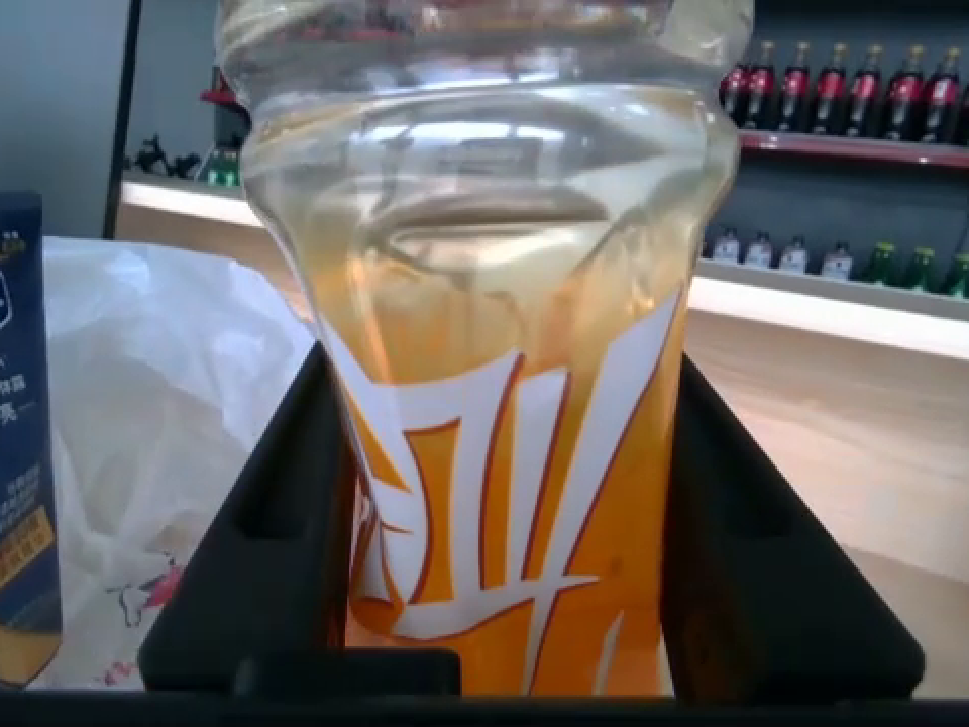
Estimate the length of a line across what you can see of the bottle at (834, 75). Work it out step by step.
Actual size ≈ 19.7 cm
Edges: (825, 133), (839, 45)
Size in the image = √((839 − 825)² + (133 − 45)²) = 89 px
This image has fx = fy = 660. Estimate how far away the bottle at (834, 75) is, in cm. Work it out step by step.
Distance = focal length × actual size ÷ size in the image = 660 × 19.7 ÷ 89 = 146.1 cm
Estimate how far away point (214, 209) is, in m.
0.52
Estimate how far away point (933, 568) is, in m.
0.43
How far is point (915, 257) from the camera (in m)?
1.59
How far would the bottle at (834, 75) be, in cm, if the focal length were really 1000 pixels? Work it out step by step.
Distance = focal length × actual size ÷ size in the image = 1000 × 19.7 ÷ 89 = 221.3 cm
